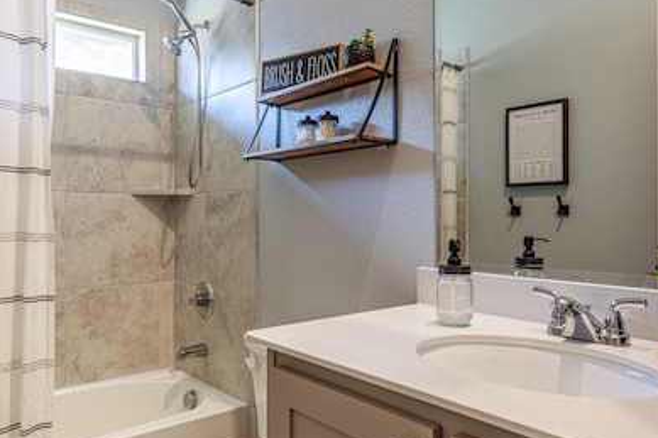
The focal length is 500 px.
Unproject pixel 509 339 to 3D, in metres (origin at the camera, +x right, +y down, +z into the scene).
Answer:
(0.37, 0.25, 1.04)

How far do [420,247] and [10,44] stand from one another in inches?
55.7

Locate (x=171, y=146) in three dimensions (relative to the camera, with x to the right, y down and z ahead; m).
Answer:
(-0.84, -0.39, 2.65)

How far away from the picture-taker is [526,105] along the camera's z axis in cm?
127

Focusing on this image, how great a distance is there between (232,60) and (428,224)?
1277 millimetres

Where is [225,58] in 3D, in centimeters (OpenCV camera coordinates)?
(-47, -73, 224)

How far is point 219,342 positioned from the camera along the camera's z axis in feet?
7.38

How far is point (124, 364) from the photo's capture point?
2470mm

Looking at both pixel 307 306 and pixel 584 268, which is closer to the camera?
pixel 584 268

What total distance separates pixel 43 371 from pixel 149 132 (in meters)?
1.37

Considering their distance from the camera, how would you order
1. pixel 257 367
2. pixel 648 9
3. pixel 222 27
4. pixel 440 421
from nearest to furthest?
pixel 440 421
pixel 648 9
pixel 257 367
pixel 222 27

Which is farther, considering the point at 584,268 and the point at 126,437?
the point at 126,437

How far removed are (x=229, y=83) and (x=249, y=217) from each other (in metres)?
0.62

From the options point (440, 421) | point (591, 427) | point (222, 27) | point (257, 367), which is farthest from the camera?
point (222, 27)

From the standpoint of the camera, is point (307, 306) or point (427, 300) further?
point (307, 306)

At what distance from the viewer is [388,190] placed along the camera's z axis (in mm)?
1505

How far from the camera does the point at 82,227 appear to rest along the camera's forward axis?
2349 mm

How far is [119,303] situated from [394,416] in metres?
2.04

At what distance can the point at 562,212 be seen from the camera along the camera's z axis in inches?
47.3

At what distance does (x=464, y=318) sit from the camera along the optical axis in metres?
1.12

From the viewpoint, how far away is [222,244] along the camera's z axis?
223 centimetres

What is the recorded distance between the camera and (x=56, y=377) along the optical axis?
228cm

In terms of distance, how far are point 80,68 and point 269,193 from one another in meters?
1.24
